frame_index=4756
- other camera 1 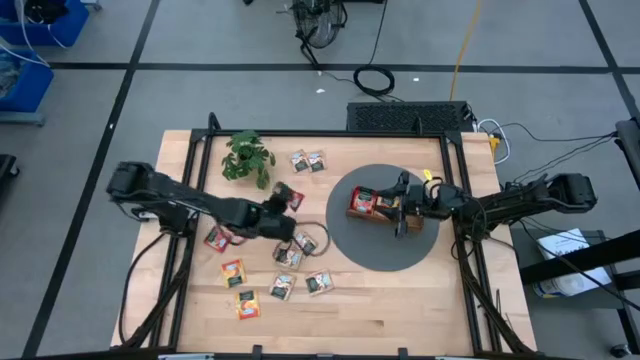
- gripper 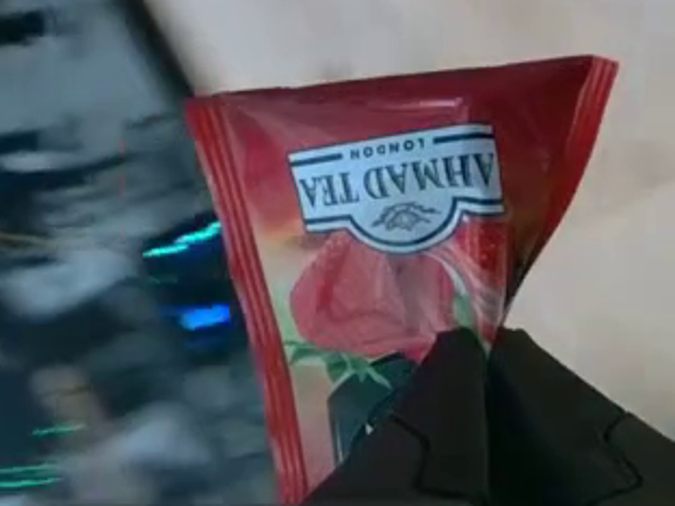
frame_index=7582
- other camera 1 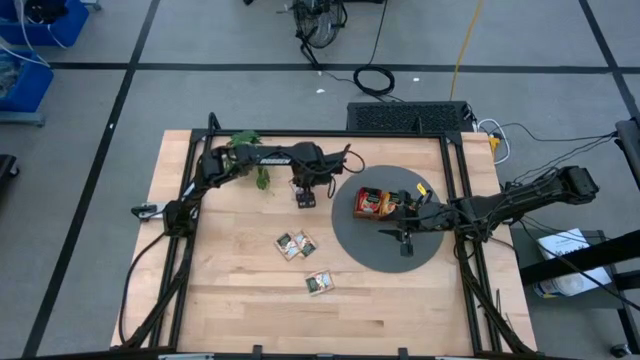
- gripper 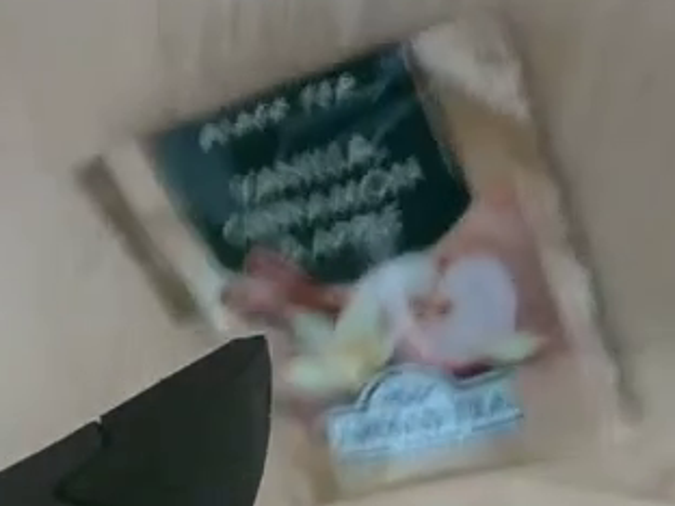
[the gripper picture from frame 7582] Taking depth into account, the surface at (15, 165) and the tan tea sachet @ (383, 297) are 5.7 centimeters apart.
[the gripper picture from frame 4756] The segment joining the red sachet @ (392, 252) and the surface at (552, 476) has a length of 4.7 centimeters.
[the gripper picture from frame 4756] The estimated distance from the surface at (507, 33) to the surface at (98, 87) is 32.7 centimeters.
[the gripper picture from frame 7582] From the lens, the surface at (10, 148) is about 10.4 centimeters away.
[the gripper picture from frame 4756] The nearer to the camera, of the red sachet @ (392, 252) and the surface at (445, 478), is the surface at (445, 478).
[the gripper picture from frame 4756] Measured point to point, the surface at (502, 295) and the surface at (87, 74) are 43.2 centimeters apart.
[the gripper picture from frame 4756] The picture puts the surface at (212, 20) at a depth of 38.6 centimeters.
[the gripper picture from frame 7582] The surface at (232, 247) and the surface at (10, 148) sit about 3.4 centimeters from each other.
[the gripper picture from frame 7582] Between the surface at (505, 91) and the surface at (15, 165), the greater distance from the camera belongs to the surface at (15, 165).
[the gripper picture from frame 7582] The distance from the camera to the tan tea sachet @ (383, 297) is 10.5 centimeters.
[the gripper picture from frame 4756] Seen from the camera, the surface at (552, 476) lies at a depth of 6.6 centimeters.
